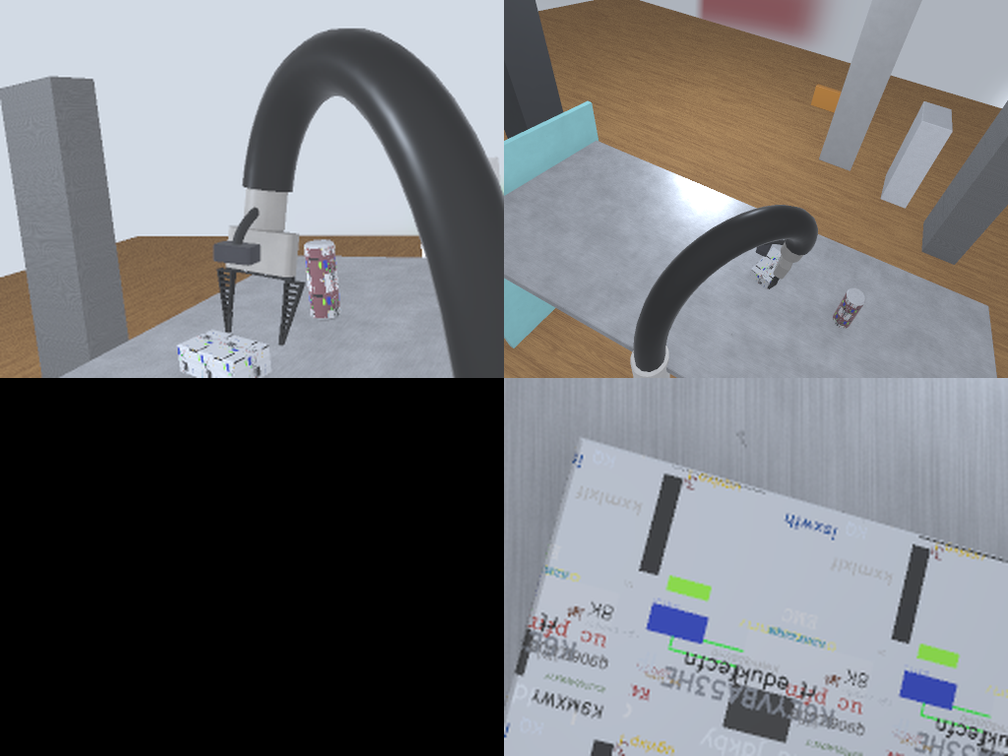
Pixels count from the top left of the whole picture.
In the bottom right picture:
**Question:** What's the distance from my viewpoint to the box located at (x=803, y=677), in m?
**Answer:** 0.135 m.

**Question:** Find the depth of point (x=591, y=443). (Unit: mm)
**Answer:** 121 mm.

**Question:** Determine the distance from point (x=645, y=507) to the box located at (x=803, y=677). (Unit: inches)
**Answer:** 1.8 in.

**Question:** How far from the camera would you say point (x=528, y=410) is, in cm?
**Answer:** 15.6 cm.

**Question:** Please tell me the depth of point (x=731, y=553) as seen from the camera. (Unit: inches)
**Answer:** 5.1 in.

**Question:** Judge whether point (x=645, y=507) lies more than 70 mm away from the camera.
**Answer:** Yep.

